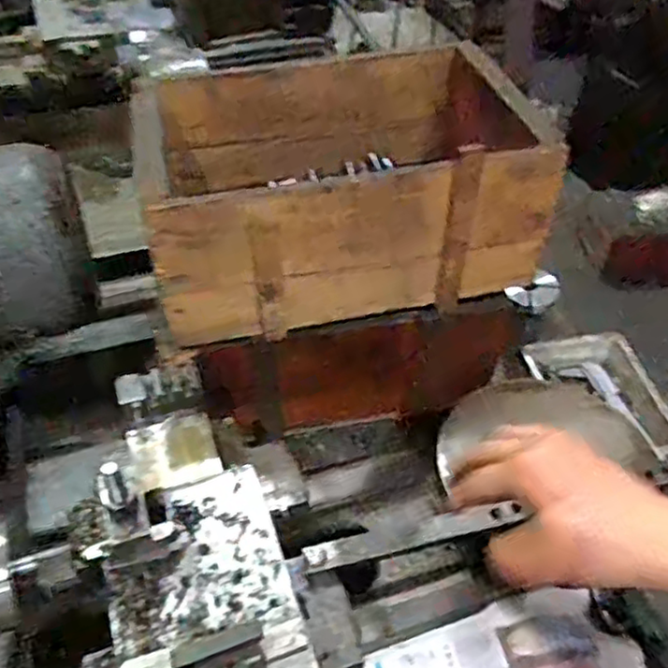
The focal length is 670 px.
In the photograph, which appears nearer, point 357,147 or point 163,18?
point 357,147

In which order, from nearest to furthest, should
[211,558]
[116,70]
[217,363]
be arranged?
[211,558], [217,363], [116,70]

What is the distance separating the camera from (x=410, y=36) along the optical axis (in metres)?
2.445

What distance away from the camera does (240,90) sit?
68.4 centimetres

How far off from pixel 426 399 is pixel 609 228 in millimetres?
1654

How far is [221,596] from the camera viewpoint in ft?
1.407

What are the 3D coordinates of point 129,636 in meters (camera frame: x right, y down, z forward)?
(-0.125, 0.185, 0.410)

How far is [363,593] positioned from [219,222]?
0.318 metres

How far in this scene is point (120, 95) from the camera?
1.132 metres

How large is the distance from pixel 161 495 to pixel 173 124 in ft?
1.274

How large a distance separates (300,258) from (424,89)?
10.75 inches

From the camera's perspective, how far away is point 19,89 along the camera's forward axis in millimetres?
1171

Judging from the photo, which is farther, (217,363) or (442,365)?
(442,365)

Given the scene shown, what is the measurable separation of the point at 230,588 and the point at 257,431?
10.61 inches

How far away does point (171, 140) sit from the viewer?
69.1cm

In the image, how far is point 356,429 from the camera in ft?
2.476

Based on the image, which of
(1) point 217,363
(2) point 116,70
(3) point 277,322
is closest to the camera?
(3) point 277,322

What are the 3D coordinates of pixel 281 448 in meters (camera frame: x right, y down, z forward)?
(-0.045, 0.097, 0.569)

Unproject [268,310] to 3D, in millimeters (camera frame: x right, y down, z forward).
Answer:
(-57, -21, 592)

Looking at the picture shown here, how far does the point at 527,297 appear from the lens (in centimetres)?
79.8

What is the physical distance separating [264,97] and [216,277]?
23.6 cm

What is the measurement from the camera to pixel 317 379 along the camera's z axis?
28.58 inches

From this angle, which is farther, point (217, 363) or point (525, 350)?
point (525, 350)
